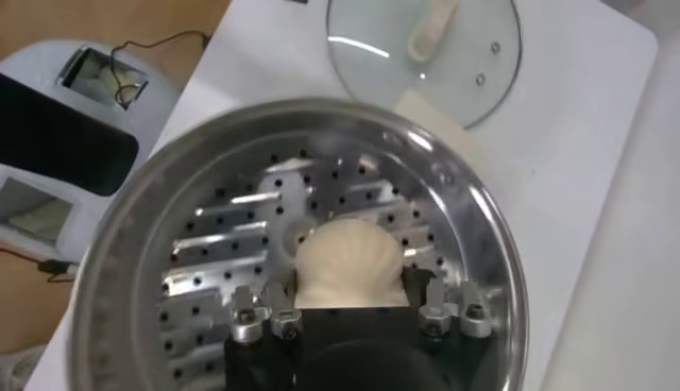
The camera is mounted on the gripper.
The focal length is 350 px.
(1) Estimate the distance between the camera and the tray located at [223, 244]. Report lengths in meters. Digits only.
Solution: 0.294
(2) Can you tell me which is farther away, the spot at pixel [180, 159] or the cover located at [426, 63]?
Solution: cover located at [426, 63]
(3) In this picture, how far from the camera is the spot at pixel [449, 47]? Report lengths in meters. Digits only.
Solution: 0.476
(4) The spot at pixel [57, 160] is how far from the camera? Report lengths in meters. Digits only.
Solution: 0.800
